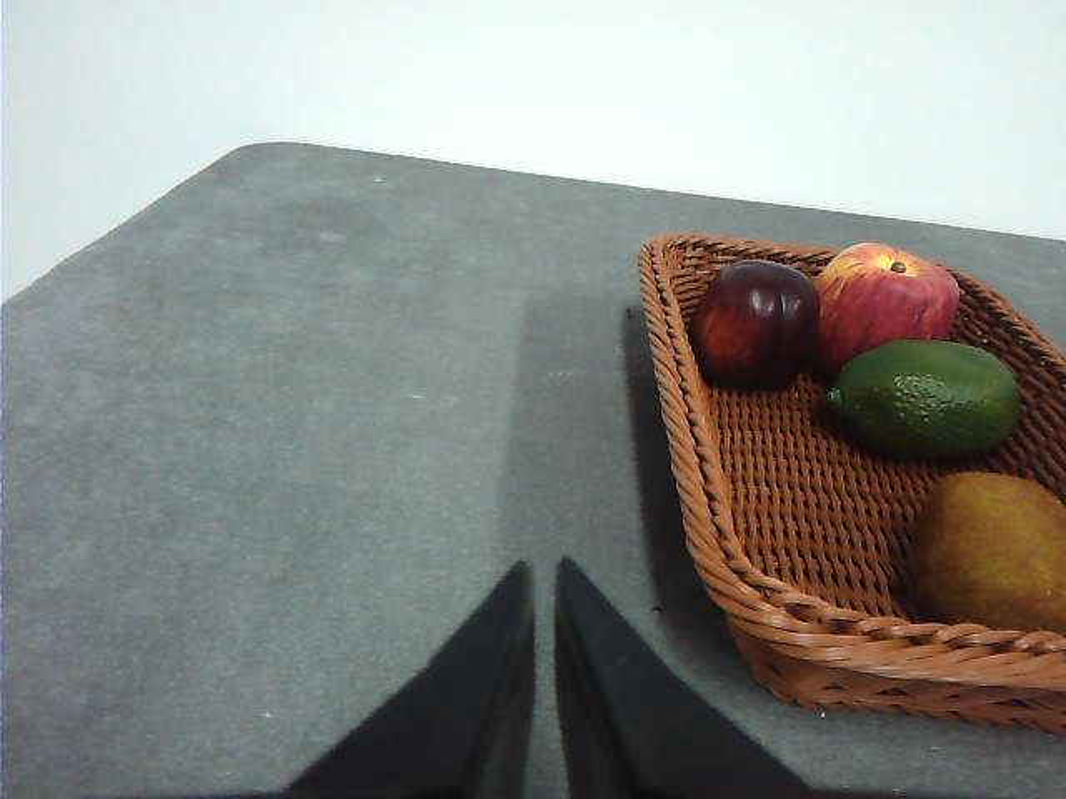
Suppose a sheet of paper hides the photo's right half. Would most of the green fruit @ (x=911, y=398) be hidden? Answer: yes
To centre the red apple-like fruit @ (x=883, y=295) by trimming the frame, which side should I trim, right or left? Answer: left
